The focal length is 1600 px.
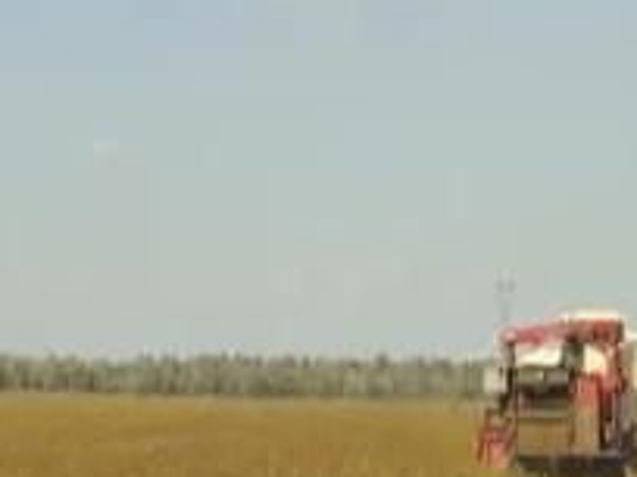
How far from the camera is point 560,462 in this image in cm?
2294

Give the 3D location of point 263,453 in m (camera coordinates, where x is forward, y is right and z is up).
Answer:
(28.08, -0.96, -3.80)

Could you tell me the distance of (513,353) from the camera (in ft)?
76.5

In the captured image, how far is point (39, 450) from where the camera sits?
27571 mm

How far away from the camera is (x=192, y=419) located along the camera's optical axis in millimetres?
48230

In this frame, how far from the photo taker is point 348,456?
27.1 meters

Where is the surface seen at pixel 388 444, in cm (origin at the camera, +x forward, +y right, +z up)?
(3286, 145, -425)

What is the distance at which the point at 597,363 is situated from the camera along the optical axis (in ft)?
76.4

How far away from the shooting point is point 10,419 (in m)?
45.6

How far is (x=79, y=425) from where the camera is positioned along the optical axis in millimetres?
40911

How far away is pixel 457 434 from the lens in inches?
1595

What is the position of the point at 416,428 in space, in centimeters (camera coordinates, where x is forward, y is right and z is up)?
(4524, 279, -541)
